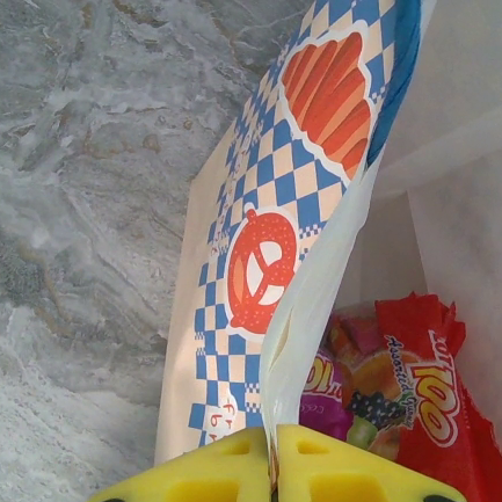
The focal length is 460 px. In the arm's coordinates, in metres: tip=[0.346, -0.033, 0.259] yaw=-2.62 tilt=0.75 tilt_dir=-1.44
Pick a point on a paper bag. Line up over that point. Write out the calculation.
Paper bag: pixel (259, 244)
Spot straight below the gripper: (153, 406)
Error right in the image ≈ 0.014 m
Error up in the image ≈ 0.060 m
Image right, in the arm's axes = (cos(yaw), sin(yaw)) = (cos(-2.62), sin(-2.62)) = (-0.867, -0.498)
Image up, in the arm's axes = (-sin(yaw), cos(yaw)) = (0.498, -0.867)
Move = error right × image right + error up × image up = 0.014 × (-0.867, -0.498) + 0.060 × (0.498, -0.867) = (0.018, -0.059) m
Goal = tip + move = (0.346, -0.033) + (0.018, -0.059) = (0.364, -0.092) m
Length of the move = √(0.018² + (-0.059)²) = 0.062 m
Lined up to begin with (within 0.02 m)? 0.062 ≥ 0.02, so no
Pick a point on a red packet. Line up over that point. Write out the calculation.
Red packet: pixel (444, 406)
Spot straight below the gripper: (153, 406)
Error right in the image ≈ 0.147 m
Error up in the image ≈ 0.002 m
Image right, in the arm's axes = (cos(yaw), sin(yaw)) = (cos(-2.62), sin(-2.62)) = (-0.867, -0.498)
Image up, in the arm's axes = (-sin(yaw), cos(yaw)) = (0.498, -0.867)
Move = error right × image right + error up × image up = 0.147 × (-0.867, -0.498) + 0.002 × (0.498, -0.867) = (-0.126, -0.075) m
Goal = tip + move = (0.346, -0.033) + (-0.126, -0.075) = (0.220, -0.108) m
Length of the move = √((-0.126)² + (-0.075)²) = 0.147 m
Lined up to begin with (within 0.02 m)? 0.147 ≥ 0.02, so no
